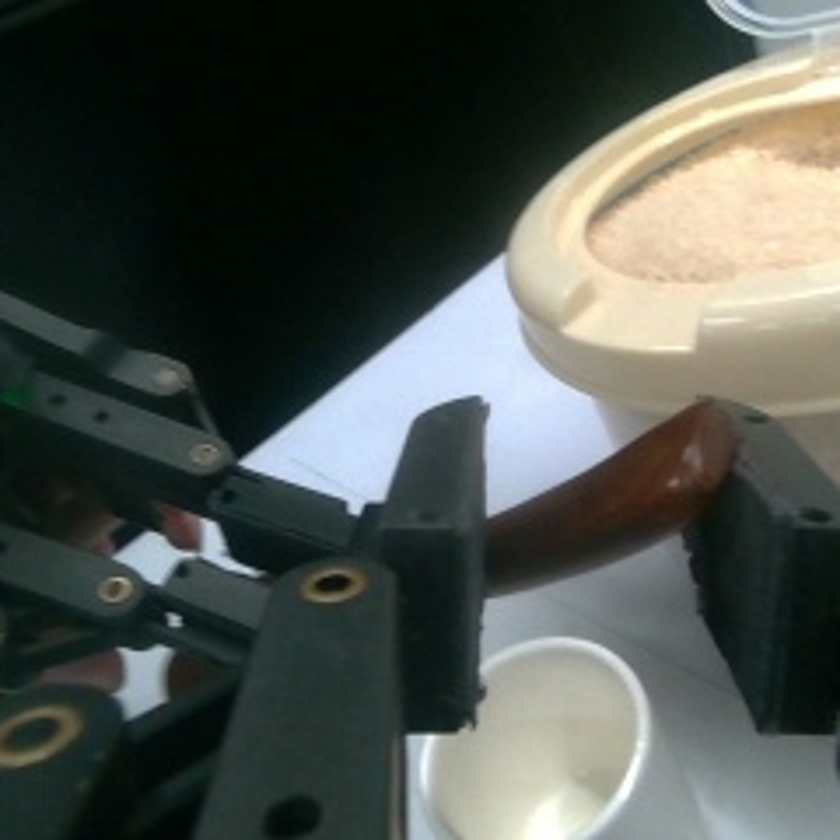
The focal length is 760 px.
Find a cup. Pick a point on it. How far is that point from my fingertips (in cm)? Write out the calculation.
Where the fingertips would meet: pixel (580, 463), depth ≈ 11.2 cm
Cup: pixel (561, 771), depth ≈ 23.8 cm
Ahead = object depth - fingertip depth = 23.8 - 11.2 = 12.6 cm
Right of the fingertips ≈ 0.4 cm
Down from the fingertips ≈ 10.4 cm
Distance = sqrt(ahead^2 + right^2 + down^2) = sqrt(12.6^2 + 0.4^2 + 10.4^2) = 16.3 cm
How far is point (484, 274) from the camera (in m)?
0.641
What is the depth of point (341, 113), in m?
1.236
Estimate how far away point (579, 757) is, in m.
0.235
